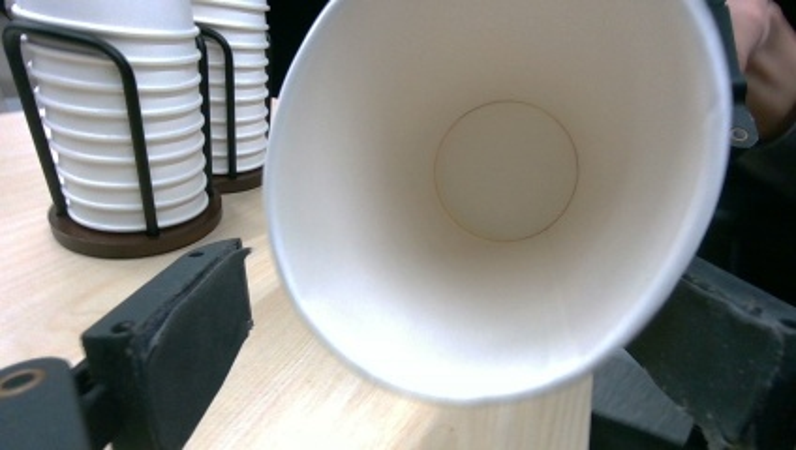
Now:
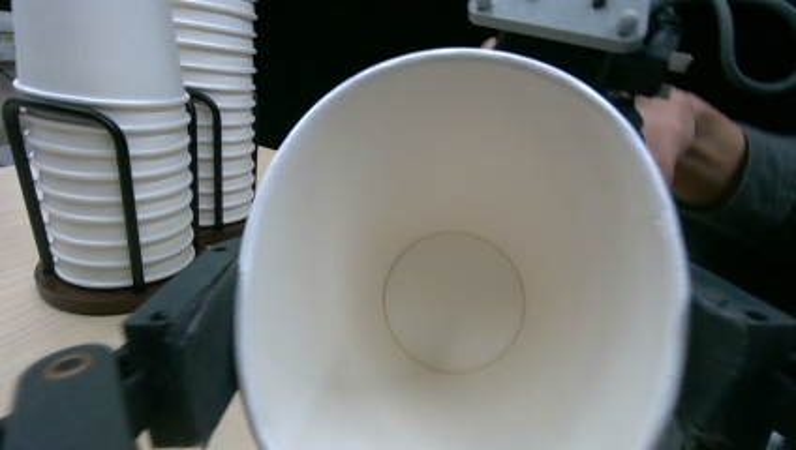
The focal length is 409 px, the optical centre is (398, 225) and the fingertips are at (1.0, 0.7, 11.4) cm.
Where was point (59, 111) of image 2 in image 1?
[61, 39]
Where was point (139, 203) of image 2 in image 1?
[150, 143]
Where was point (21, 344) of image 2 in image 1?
[38, 283]
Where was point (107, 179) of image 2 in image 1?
[116, 116]
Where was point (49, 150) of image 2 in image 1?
[54, 83]
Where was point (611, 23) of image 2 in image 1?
out of view
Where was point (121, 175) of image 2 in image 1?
[129, 112]
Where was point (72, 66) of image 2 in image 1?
out of view
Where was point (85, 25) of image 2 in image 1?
out of view
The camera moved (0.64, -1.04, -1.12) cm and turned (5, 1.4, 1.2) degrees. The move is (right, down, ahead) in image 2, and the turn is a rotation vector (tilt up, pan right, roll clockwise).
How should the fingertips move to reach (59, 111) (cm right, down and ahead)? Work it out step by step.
Same point in image 1: (61, 39)
Lens distortion: small
Corrected for the turn = (61, 39) rotated by (-5, -1.4, -1.2) degrees = (53, 84)
Disparity in y = 84 − 111 = -27 px
Pixels from centre = 84 − 225 = -141 px
Depth = (focal length × move down − pixels from centre × move ahead) / disparity = (409 × (-1.04) − (-141) × (-1.12)) / (-27) = (-425.36 − 157.92) / (-27) = -583.28 / (-27) = 21.6 cm
Right of the camera ≈ -18.1 cm
Down from the camera ≈ -6.1 cm
Offset = (right, down, depth) − fingertips = (-18.1, -6.1, 21.6) − (1.0, 0.7, 11.4) = (-19.1, -6.8, 10.2) cm
Is that point where the fingertips would close? no
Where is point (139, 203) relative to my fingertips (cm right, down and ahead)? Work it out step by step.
Same point in image 1: (150, 143)
Lens distortion: small
Corrected for the turn = (150, 143) rotated by (-5, -1.4, -1.2) degrees = (138, 184)
Disparity in y = 184 − 203 = -19 px
Pixels from centre = 184 − 225 = -41 px
Depth = (focal length × move down − pixels from centre × move ahead) / disparity = (409 × (-1.04) − (-41) × (-1.12)) / (-19) = (-425.36 − 45.92) / (-19) = -471.28 / (-19) = 24.8 cm
Right of the camera = (x − centre x) × depth / focal length = (139 − 398) × 24.8 / 409 = -15.7 cm
Down from the camera = (y − centre y) × depth / focal length = (203 − 225) × 24.8 / 409 = -1.3 cm
Offset = (right, down, depth) − fingertips = (-15.7, -1.3, 24.8) − (1.0, 0.7, 11.4) = (-16.7, -2.0, 13.4) cm
Is that point where the fingertips would close? no
